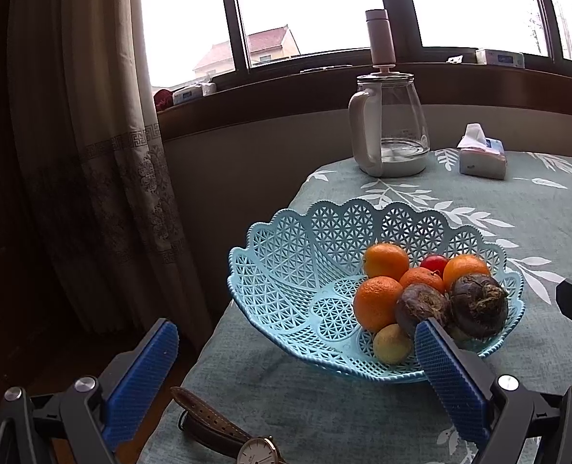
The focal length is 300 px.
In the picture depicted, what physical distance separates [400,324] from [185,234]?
0.950 m

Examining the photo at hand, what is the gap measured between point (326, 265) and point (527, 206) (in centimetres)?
32.6

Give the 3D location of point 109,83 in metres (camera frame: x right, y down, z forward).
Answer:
(-0.593, -0.501, 0.776)

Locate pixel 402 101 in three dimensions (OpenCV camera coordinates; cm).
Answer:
(21.0, -24.0, 47.5)

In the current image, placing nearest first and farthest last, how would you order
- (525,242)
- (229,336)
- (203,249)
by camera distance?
(229,336), (525,242), (203,249)

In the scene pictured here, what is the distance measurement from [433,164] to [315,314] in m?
0.467

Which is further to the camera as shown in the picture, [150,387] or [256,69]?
[256,69]

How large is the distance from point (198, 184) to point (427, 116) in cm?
75.0

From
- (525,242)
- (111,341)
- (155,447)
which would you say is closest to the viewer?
(155,447)

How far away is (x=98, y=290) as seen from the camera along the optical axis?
1207 millimetres

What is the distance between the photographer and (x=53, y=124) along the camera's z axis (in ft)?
2.883

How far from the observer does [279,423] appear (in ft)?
0.508

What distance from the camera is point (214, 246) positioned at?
1.088 m

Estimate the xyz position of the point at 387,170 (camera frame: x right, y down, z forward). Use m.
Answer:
(0.185, -0.113, 0.515)

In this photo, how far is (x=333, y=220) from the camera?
0.979 feet

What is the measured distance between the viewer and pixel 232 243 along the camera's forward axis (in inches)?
41.56

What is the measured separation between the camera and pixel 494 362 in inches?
6.08

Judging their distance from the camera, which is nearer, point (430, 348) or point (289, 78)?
point (430, 348)

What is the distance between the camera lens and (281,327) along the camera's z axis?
196 mm

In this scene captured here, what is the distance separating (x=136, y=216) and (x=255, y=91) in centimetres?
57.7

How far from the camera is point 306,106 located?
2.523 ft

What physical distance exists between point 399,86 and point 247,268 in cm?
44.0

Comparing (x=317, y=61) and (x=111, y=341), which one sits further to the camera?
(x=111, y=341)
